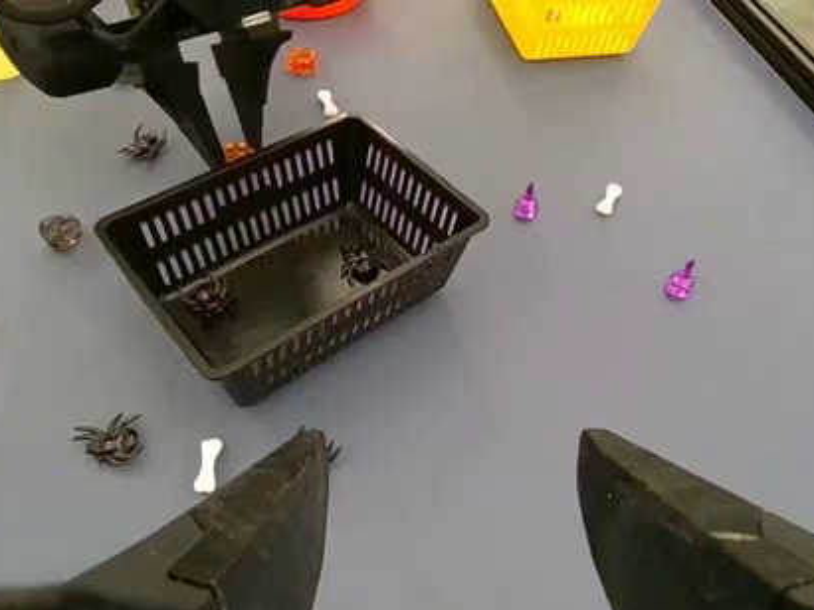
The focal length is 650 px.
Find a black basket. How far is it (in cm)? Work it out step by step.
Location: (256, 224)
Edge pixels: (250, 157), (359, 336)
Apparent size = sqrt((359 - 250)^2 + (336 - 157)^2) = 210 px
True size: about 10.9 cm
Depth = focal length * true size / apparent size = 650 * 10.9 / 210 = 33.7 cm
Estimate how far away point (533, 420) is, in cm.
30.9
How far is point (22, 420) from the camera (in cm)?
29.8
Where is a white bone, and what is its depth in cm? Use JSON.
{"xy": [208, 474], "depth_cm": 28.2}
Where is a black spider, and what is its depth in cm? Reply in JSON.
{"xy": [208, 298], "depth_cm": 33.8}
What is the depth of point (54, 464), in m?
0.29
